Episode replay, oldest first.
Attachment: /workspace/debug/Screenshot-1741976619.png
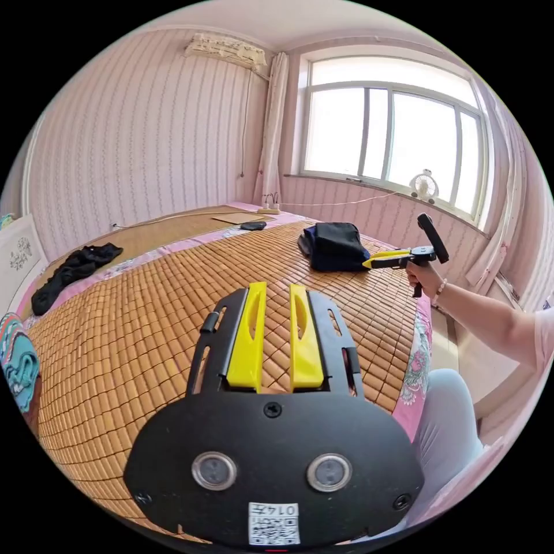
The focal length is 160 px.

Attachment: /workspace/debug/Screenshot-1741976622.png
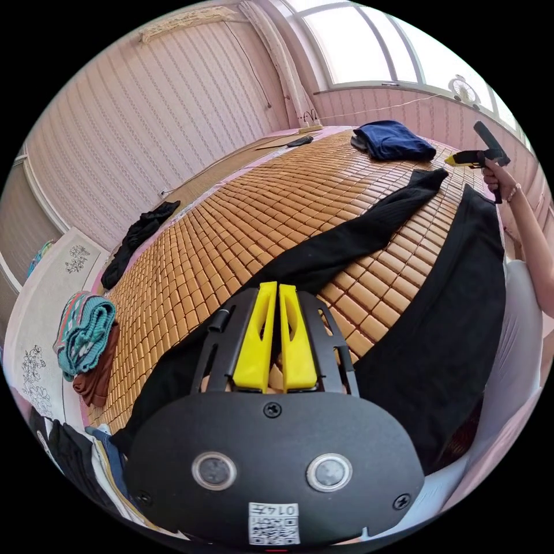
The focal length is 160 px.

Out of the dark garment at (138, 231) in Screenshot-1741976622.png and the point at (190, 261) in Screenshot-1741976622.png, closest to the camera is the point at (190, 261) in Screenshot-1741976622.png.
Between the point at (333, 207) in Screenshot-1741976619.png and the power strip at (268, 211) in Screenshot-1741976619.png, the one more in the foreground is the power strip at (268, 211) in Screenshot-1741976619.png.
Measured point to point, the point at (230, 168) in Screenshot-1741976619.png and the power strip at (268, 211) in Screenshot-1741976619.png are 4.0 ft apart.
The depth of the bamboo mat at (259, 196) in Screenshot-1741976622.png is 1.9 ft.
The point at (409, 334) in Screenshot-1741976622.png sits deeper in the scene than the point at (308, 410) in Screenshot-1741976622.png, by 0.4 ft.
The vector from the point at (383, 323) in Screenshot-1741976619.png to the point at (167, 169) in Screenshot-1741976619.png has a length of 8.6 ft.
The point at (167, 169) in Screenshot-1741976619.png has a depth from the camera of 4.9 ft.
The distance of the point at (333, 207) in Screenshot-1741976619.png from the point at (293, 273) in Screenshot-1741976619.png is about 6.2 ft.
